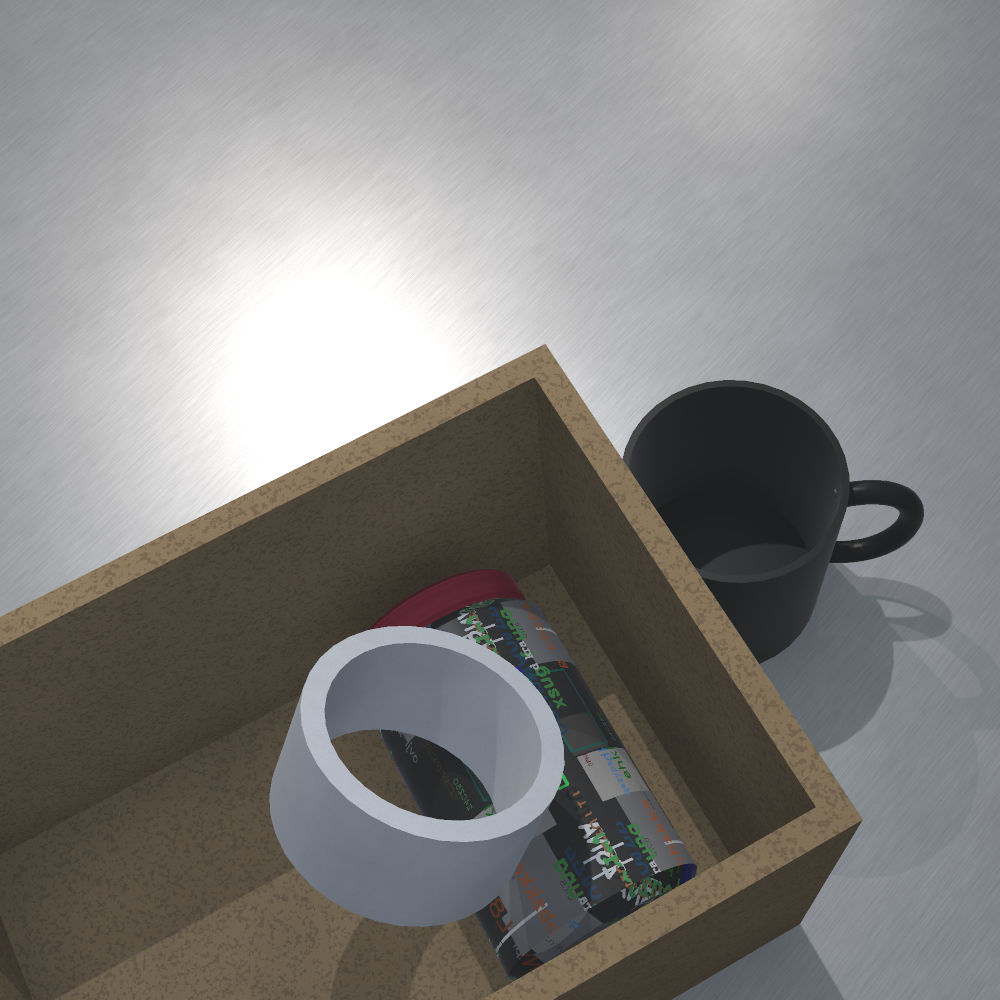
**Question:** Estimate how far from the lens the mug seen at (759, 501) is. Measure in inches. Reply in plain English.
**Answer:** 28 inches or so.

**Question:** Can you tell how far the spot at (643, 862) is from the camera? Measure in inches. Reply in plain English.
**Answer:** About 22 inches from the camera.

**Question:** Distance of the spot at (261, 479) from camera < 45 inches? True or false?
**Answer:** true

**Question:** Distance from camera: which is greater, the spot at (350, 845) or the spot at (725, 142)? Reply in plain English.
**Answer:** The spot at (725, 142) is deeper.

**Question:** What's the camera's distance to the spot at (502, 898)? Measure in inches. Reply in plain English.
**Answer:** 22 inches from the camera.

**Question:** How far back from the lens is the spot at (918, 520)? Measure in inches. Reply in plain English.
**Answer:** 25 inches.

